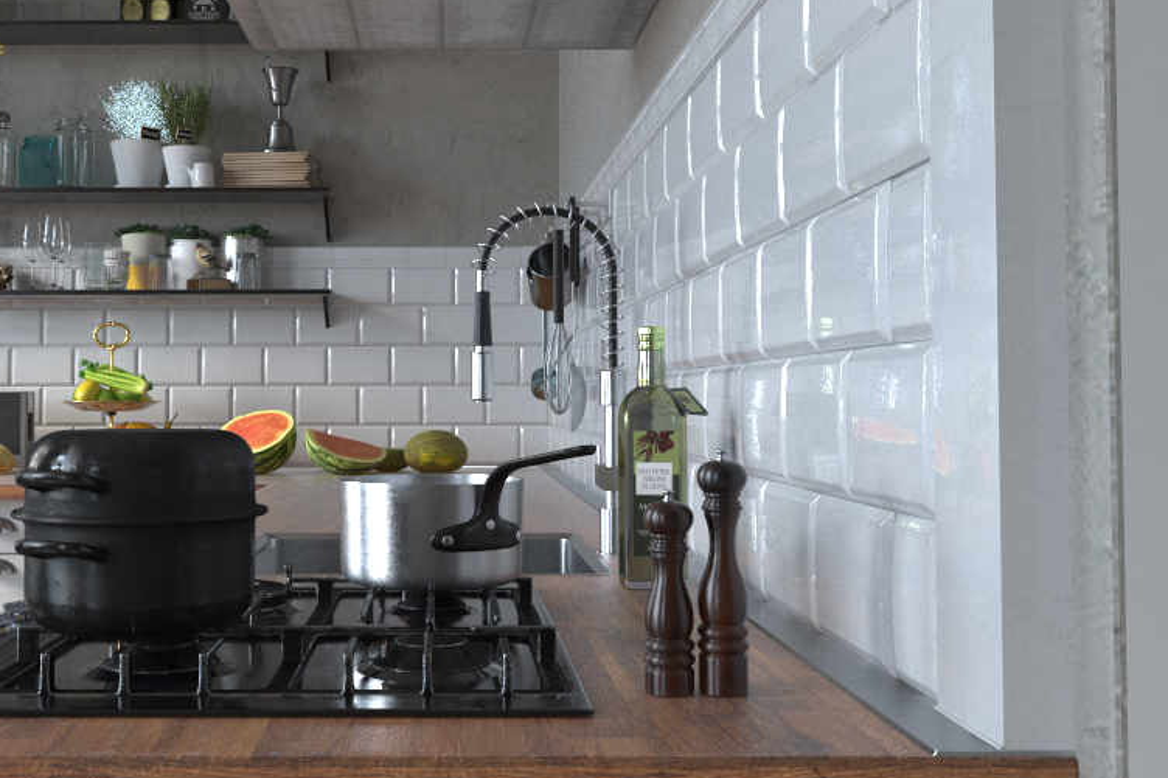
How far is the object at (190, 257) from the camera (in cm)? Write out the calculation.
Edges: (183, 224), (183, 290)
Physical size ≈ 19.8 cm
Apparent size = 290 − 224 = 66 px
Focal length ≈ 1380 px
Depth = focal length × physical size / apparent size = 1380 × 19.8 / 66 = 414.0 cm
